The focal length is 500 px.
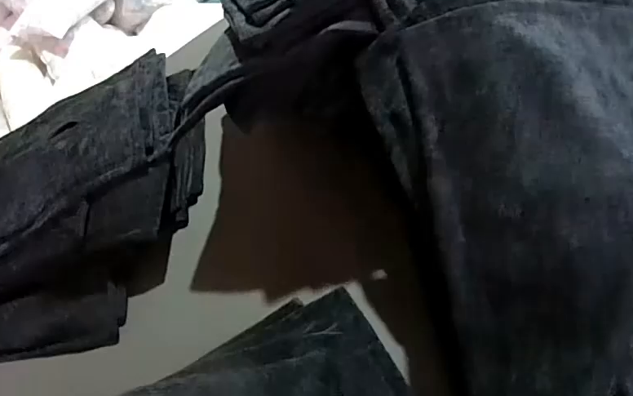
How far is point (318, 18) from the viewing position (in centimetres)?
50.9

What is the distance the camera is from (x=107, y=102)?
890mm

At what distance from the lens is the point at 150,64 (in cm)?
95.7

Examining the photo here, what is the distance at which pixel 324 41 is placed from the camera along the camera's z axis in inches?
20.81

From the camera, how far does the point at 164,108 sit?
86.7cm

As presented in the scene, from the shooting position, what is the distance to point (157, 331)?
29.94 inches

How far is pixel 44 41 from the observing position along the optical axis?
90.71 inches

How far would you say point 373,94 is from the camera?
51.4cm
